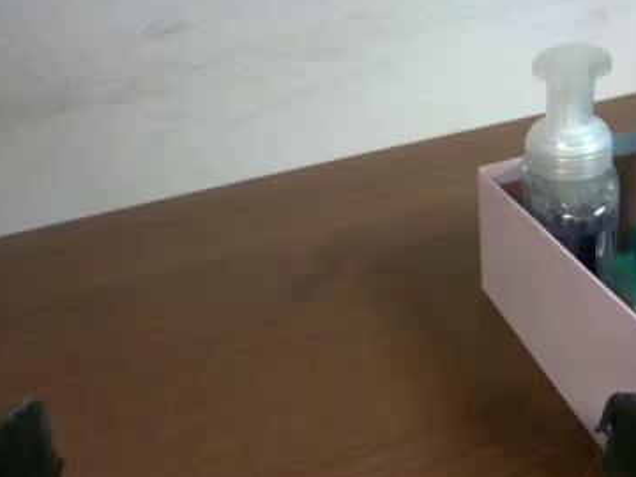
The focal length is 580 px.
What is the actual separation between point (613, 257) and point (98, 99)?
49.1cm

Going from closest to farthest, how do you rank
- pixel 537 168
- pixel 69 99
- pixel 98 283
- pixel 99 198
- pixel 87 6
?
pixel 537 168
pixel 98 283
pixel 87 6
pixel 69 99
pixel 99 198

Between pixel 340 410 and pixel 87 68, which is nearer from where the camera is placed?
pixel 340 410

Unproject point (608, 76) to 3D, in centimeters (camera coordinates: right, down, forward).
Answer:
(33.3, -18.5, 64.0)

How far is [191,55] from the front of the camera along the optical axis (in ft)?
1.865

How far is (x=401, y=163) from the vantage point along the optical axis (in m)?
0.599

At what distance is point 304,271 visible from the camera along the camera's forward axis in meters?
0.457

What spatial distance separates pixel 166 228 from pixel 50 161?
150mm

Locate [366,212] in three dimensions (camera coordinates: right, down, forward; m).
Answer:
(0.045, -0.024, 0.522)

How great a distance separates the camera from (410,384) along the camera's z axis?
1.101 ft

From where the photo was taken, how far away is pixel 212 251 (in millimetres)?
512

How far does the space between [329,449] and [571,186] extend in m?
0.186

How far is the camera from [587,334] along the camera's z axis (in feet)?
0.857

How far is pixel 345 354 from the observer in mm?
368

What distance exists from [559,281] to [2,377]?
0.376 meters

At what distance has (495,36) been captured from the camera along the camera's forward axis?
1.971 ft

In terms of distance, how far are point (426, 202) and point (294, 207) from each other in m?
0.127

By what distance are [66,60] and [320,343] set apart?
15.20 inches

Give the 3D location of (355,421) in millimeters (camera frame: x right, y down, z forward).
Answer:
(21, 101, 320)

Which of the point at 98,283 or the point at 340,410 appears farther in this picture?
the point at 98,283

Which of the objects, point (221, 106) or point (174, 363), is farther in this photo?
point (221, 106)

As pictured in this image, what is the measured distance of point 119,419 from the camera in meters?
0.356

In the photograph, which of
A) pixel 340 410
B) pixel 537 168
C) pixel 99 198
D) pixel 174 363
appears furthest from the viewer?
pixel 99 198
